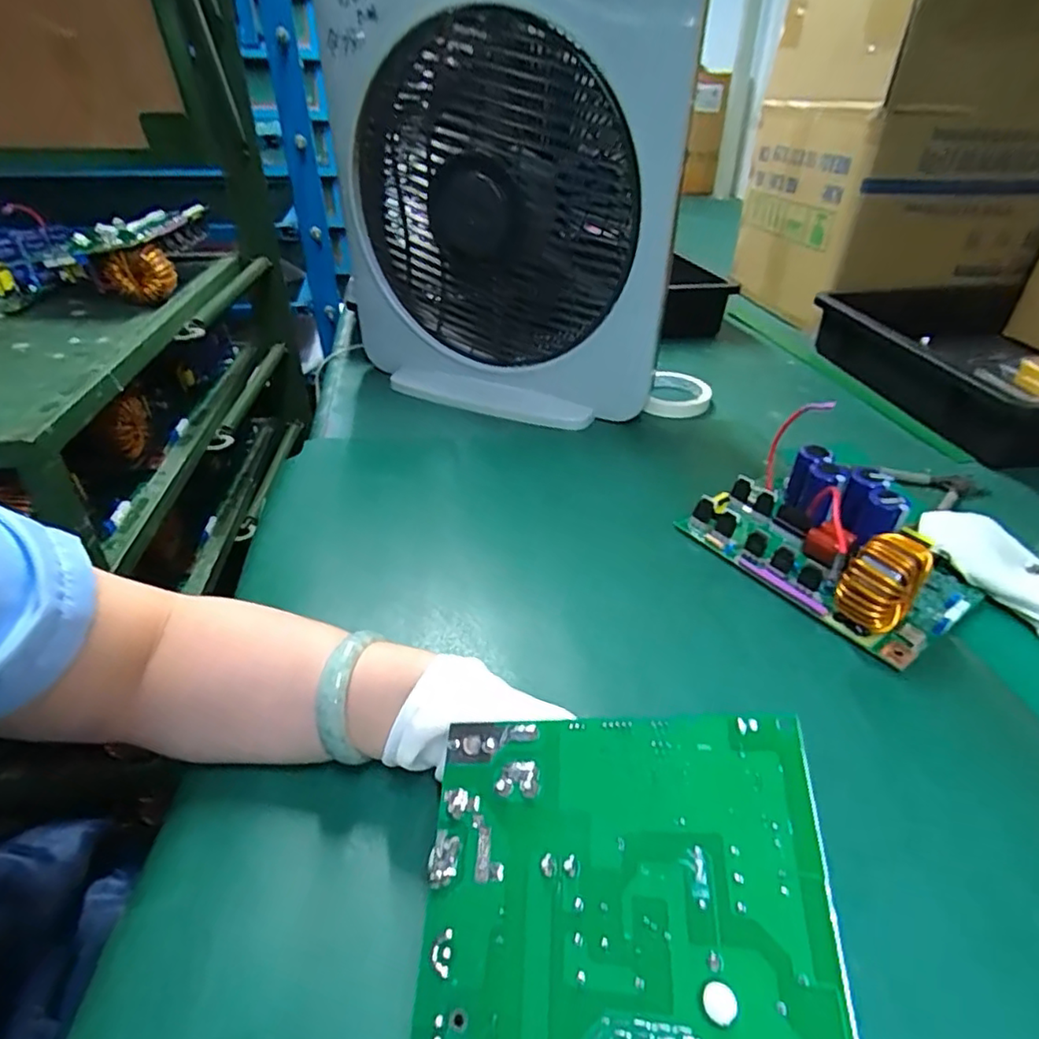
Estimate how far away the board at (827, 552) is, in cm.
47.8
